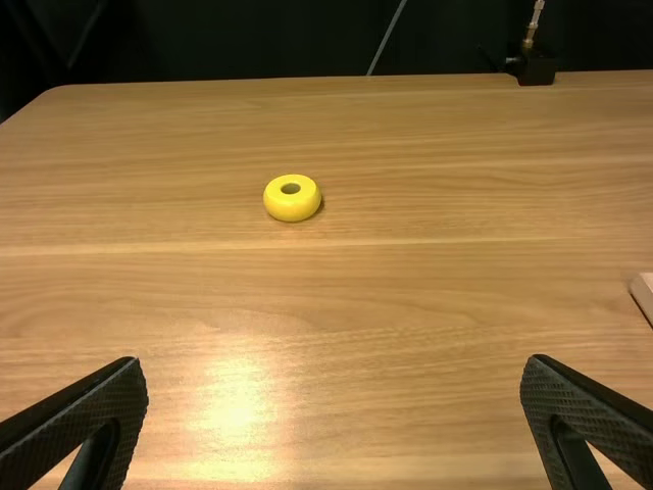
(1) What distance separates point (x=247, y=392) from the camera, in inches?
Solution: 8.8 in
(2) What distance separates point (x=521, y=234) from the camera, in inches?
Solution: 12.4 in
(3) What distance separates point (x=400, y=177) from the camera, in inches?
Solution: 14.9 in
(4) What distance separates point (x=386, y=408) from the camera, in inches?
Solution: 8.4 in
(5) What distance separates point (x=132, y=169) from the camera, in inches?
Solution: 15.7 in
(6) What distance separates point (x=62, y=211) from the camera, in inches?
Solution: 13.8 in
